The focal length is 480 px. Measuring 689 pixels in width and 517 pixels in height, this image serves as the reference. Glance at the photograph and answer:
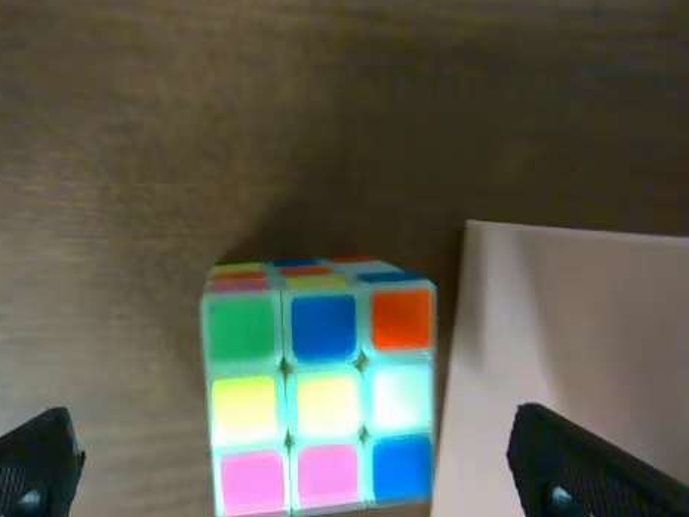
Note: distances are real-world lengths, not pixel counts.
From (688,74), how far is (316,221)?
15.5cm

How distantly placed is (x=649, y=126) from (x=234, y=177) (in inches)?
6.27

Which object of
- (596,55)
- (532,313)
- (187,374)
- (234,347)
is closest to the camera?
(234,347)

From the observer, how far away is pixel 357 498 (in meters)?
0.122

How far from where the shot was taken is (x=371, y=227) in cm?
17.5

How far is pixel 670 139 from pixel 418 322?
0.479 feet

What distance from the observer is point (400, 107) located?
17.3 cm

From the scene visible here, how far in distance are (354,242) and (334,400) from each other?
70 mm

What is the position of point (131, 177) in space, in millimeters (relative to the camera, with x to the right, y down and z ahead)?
(-72, -27, 155)

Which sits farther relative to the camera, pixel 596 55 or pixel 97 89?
pixel 596 55

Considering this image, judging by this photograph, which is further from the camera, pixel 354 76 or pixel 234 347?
pixel 354 76

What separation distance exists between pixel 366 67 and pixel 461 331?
0.100m

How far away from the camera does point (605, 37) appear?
0.187m

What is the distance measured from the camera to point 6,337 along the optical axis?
0.152 meters

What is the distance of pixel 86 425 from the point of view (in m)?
0.160

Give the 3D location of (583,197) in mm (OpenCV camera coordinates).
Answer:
(90, -23, 192)

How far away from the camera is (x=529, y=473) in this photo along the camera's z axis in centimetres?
9.2

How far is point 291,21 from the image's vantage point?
0.530 ft

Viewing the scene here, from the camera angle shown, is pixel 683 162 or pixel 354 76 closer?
pixel 354 76

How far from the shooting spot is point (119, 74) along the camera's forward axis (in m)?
0.151

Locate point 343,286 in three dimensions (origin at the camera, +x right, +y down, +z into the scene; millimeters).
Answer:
(-1, 7, 118)

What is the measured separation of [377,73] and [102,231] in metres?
0.109

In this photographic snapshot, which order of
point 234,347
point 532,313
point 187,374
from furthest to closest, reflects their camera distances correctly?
point 187,374, point 532,313, point 234,347
